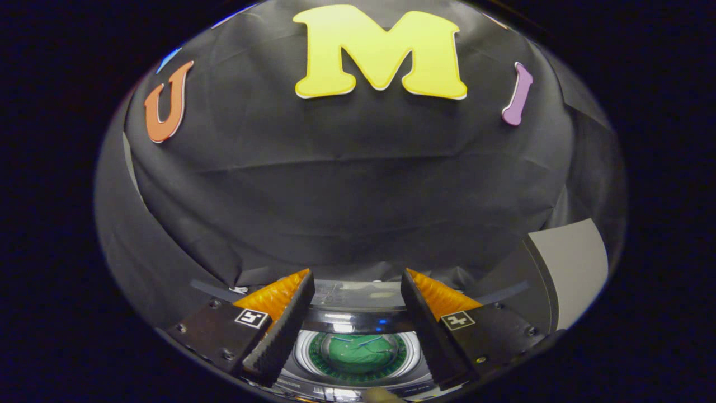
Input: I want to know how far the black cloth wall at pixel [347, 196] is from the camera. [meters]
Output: 0.459 m.
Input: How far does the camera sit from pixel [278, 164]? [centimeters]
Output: 37.7 cm.
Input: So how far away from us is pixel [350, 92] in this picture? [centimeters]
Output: 27.7 cm.
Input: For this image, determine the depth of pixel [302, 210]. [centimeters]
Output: 48.6 cm.
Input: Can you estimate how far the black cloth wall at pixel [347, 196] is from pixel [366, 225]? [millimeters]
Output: 140 mm.
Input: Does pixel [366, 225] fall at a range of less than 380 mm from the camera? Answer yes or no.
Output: No.
